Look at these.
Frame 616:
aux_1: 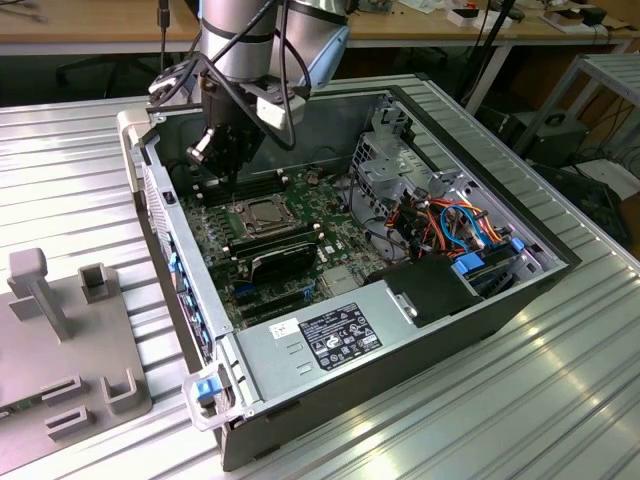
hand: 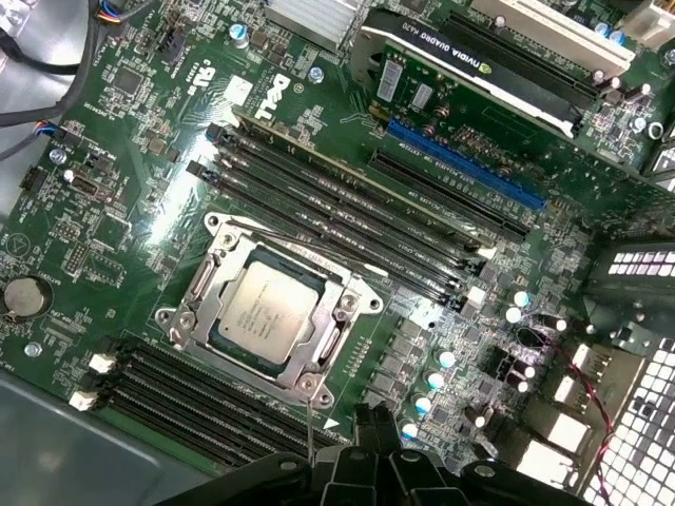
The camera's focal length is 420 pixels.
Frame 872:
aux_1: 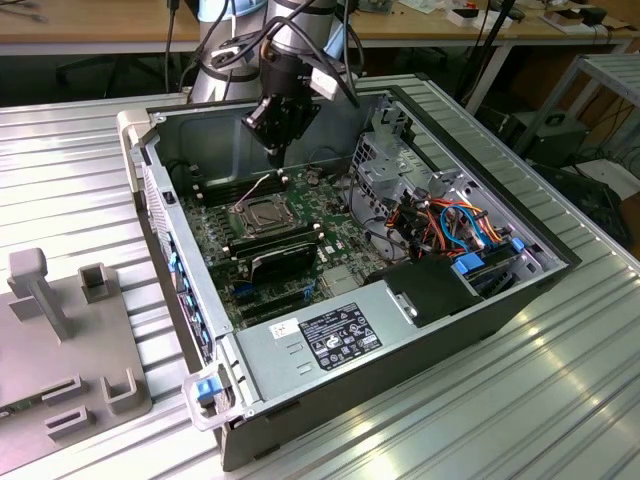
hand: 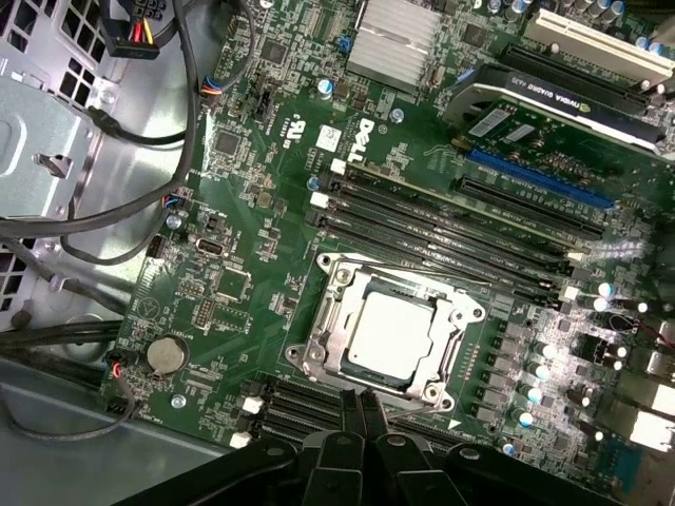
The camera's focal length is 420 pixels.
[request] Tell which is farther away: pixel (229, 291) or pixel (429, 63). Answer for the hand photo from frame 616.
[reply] Pixel (229, 291) sits farther back.
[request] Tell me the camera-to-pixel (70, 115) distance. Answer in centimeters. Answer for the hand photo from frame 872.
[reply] 15.3 cm or so.
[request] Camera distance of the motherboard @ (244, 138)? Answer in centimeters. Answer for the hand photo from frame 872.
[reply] The depth is 23.8 cm.
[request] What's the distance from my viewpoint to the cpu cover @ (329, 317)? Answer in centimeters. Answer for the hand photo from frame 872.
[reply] 23.4 cm, roughly.
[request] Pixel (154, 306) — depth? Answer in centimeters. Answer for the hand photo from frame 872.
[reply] That's 23.5 cm.
